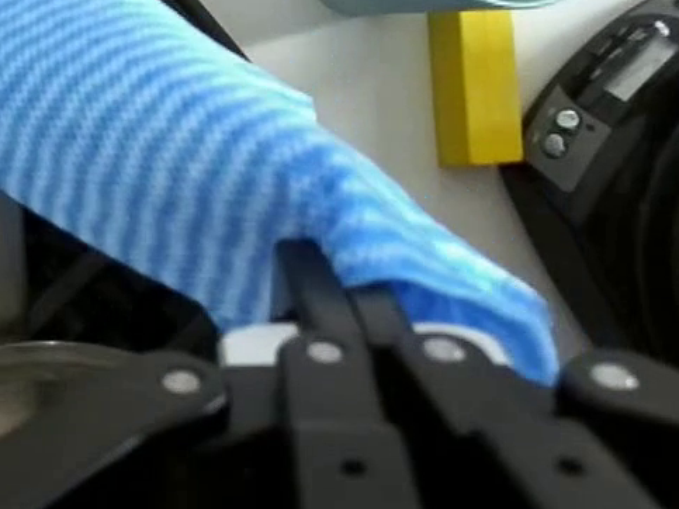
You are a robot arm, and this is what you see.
Input: Between pixel (336, 266) and the cloth at (106, 117), how far is it? Use millimetres. Format: JSON
Output: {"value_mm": 55}
Input: what is distance of the cloth at (106, 117) to the camera
Use millimetres. Format: JSON
Output: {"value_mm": 184}
Input: the depth at the yellow block at (475, 89)? Use millimetres. Format: JSON
Output: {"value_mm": 457}
Input: Compared with pixel (290, 380), is pixel (97, 31) closer to the camera? Format: JSON
Output: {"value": false}
